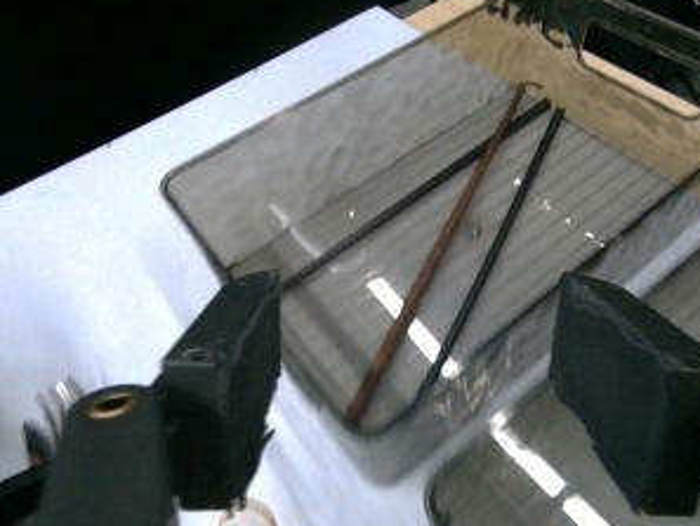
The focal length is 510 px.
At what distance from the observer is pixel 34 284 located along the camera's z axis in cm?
30.6

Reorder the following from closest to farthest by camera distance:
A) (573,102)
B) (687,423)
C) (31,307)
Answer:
(687,423) < (31,307) < (573,102)

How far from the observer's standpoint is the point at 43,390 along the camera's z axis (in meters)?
0.249

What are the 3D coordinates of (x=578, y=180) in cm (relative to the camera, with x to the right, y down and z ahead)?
(13.7, -4.9, 30.2)

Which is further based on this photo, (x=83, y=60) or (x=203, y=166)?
(x=83, y=60)

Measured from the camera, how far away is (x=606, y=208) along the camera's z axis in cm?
28.7

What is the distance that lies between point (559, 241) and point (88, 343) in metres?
0.262

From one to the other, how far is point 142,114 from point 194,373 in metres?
0.464

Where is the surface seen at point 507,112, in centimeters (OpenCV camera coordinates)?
(10.6, -10.1, 34.1)

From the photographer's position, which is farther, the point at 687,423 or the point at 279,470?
the point at 279,470

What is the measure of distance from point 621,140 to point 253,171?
8.91 inches

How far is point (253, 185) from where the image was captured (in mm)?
270

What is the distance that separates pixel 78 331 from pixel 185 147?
146mm

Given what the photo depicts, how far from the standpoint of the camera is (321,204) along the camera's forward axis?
0.311m

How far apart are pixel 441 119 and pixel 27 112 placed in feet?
1.065

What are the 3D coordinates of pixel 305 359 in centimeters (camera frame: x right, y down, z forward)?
(-2.2, 4.8, 25.6)

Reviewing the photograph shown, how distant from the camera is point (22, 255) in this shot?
0.320m

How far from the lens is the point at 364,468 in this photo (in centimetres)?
21.8

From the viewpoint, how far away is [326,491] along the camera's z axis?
0.218 m

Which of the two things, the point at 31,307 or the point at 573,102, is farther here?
the point at 573,102

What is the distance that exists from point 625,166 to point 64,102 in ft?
1.394

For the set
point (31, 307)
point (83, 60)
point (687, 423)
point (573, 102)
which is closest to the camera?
point (687, 423)

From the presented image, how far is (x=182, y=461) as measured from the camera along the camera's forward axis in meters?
0.071
